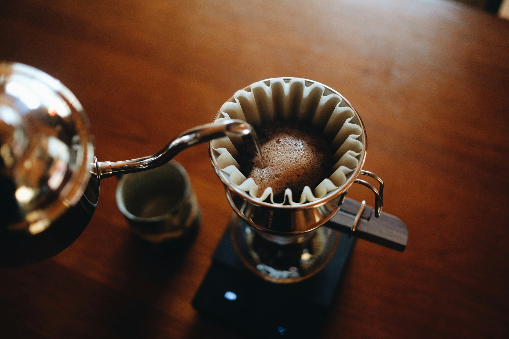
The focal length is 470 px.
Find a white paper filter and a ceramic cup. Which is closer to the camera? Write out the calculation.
White paper filter: at (299, 111), depth ≈ 37.7 cm
Ceramic cup: at (159, 203), depth ≈ 49.1 cm
Compare the depths: 37.7 < 49.1
Closer to the camera: white paper filter
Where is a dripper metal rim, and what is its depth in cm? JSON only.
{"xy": [309, 203], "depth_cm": 30.7}
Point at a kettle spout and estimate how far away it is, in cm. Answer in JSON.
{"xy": [175, 148], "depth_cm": 32.1}
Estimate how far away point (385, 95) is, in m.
0.56
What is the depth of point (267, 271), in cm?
46.4
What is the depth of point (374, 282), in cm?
47.3
